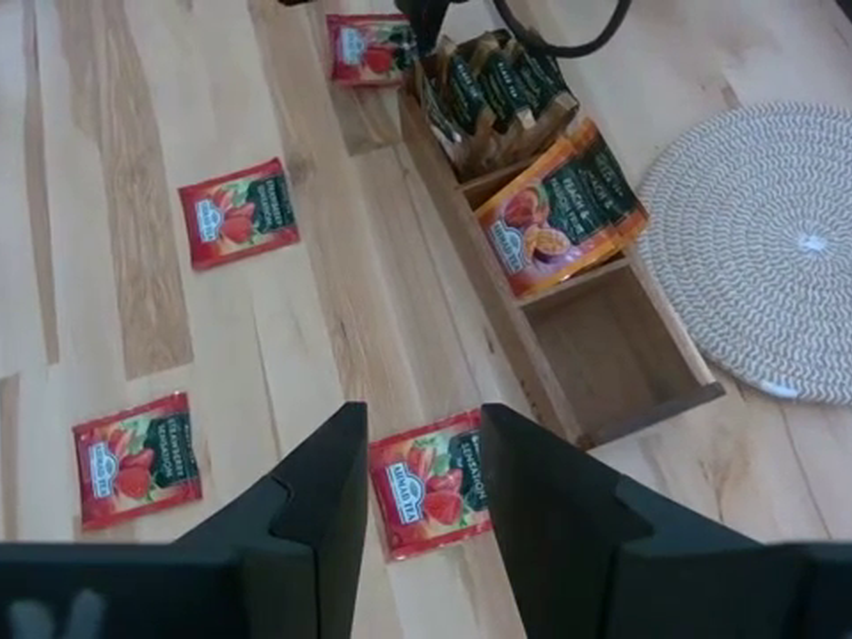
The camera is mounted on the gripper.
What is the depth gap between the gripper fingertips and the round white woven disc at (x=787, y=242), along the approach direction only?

about 24 cm

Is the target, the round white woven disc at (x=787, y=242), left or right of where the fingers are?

right

